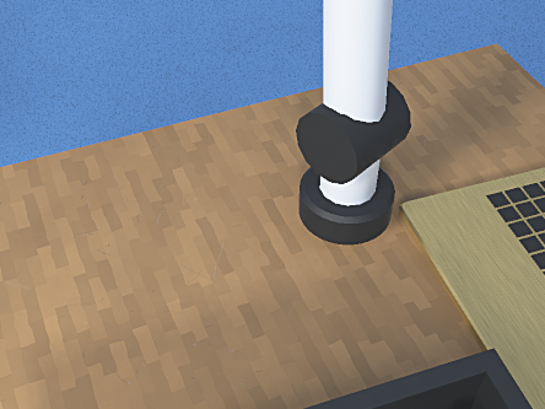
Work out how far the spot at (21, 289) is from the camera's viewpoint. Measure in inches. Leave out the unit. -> 24.2
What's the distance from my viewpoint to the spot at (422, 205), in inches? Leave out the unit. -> 26.2
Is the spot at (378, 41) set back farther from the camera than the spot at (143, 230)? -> no
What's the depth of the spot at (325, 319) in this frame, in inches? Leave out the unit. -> 23.3
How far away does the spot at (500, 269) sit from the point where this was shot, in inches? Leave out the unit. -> 24.2
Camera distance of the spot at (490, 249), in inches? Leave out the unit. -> 24.8
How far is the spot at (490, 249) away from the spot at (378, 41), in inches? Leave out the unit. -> 8.4
